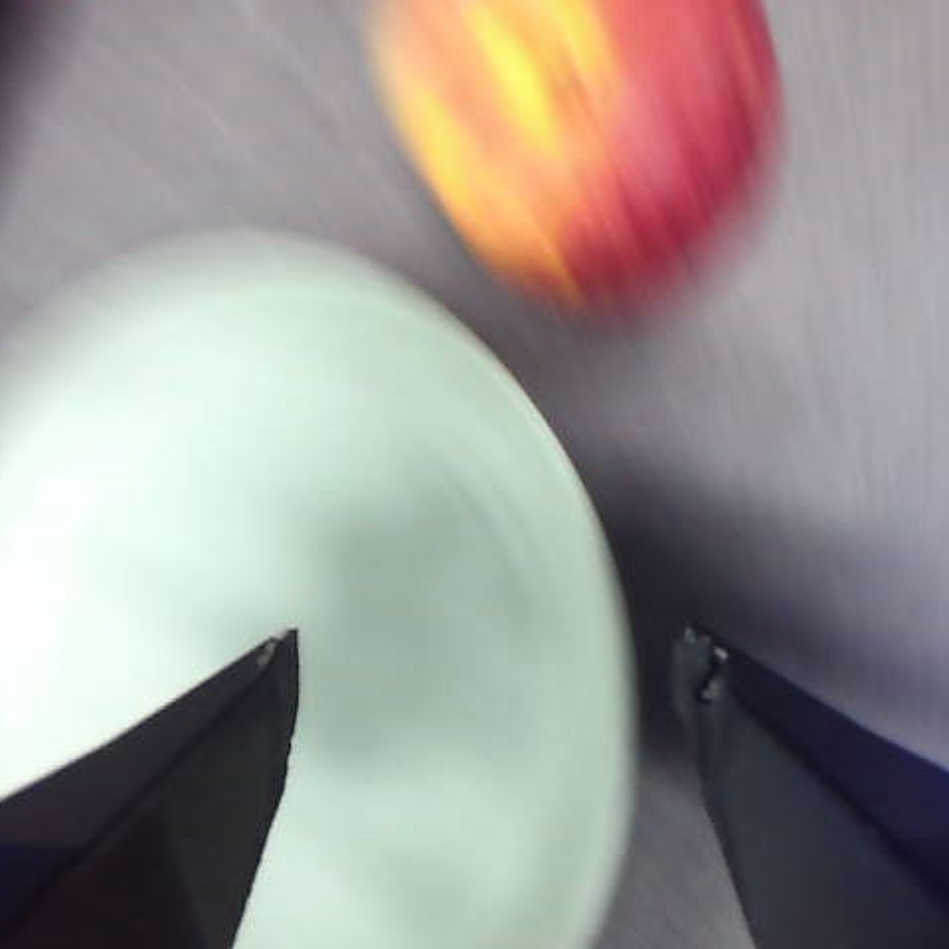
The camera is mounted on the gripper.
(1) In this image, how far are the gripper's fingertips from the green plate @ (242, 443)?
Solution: Distance from the claw tips to the green plate @ (242, 443) is estimated at 16.0 centimeters.
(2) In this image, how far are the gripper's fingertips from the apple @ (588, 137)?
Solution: Distance from the claw tips to the apple @ (588, 137) is estimated at 10.6 centimeters.
